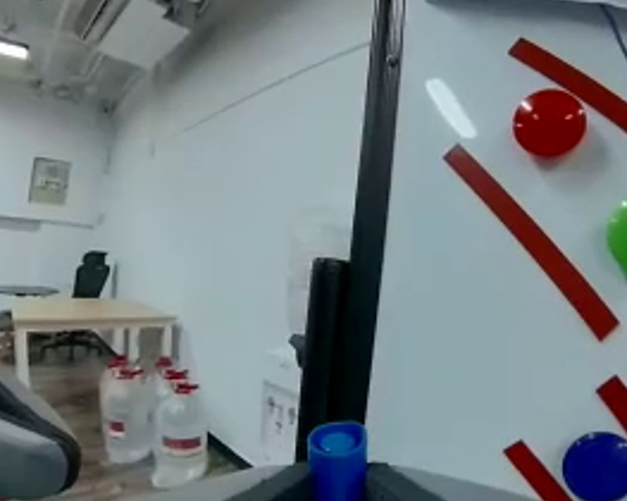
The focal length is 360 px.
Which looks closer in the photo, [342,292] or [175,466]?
[342,292]

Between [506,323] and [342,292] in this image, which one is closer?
[506,323]

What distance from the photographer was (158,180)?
2.963 m

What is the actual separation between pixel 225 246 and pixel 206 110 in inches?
42.48

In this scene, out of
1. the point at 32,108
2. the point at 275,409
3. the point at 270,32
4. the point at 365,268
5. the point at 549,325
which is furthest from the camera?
the point at 32,108

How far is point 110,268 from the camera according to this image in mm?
3770

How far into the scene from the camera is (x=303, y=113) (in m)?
1.706

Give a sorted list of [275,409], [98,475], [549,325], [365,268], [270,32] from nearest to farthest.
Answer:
[549,325], [365,268], [275,409], [98,475], [270,32]

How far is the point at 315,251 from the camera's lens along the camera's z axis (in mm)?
1218

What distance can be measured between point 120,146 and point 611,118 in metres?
4.736

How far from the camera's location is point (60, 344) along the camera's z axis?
346.2cm

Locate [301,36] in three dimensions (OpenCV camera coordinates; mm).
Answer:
(-77, -1142, 1804)

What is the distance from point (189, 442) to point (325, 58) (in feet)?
6.637

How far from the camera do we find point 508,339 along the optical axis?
134mm

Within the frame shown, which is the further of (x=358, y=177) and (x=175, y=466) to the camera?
(x=175, y=466)

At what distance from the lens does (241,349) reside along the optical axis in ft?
6.085

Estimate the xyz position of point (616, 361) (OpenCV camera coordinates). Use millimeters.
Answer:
(113, 40, 104)

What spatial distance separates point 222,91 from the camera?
232.3 centimetres

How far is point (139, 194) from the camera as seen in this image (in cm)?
329.1

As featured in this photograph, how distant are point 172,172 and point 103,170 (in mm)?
2102

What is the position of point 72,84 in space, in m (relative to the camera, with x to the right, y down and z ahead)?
(-2.864, -2.002, 3.751)

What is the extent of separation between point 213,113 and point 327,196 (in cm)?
133.7

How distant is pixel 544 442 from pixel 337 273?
5.05 inches
